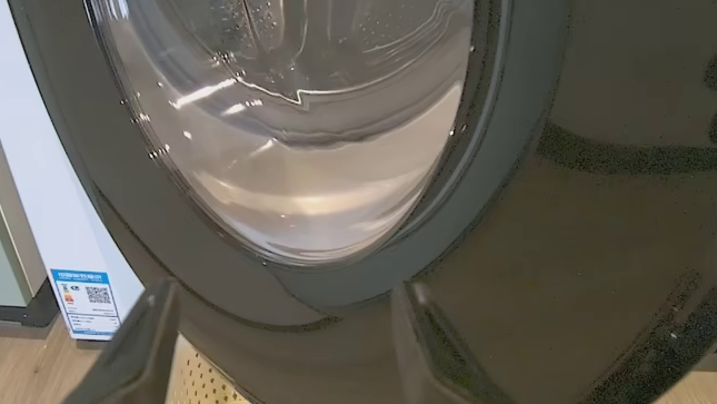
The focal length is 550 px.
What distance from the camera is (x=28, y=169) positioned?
49.8cm

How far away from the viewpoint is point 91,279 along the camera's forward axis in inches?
23.21

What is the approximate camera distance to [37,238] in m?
0.552

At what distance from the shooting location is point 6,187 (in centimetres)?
51.9

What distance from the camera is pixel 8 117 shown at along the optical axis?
1.529 ft
